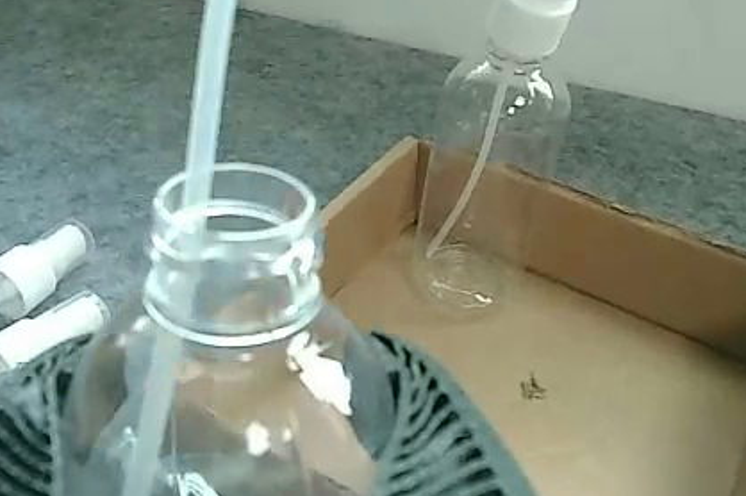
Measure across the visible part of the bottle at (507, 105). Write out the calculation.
Real span ~ 4.0 cm
Edges: (444, 89), (567, 121)
Apparent span = sqrt((567 - 444)**2 + (121 - 89)**2) = 127 px
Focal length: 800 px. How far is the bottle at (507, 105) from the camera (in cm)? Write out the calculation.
Distance from the camera = focal length * real span / apparent span = 800 * 4.0 / 127 = 25.2 cm
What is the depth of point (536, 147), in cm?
26.0
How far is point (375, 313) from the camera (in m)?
0.295
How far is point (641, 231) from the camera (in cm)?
28.2
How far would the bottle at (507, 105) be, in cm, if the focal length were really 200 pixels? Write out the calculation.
Distance from the camera = focal length * real span / apparent span = 200 * 4.0 / 127 = 6.3 cm
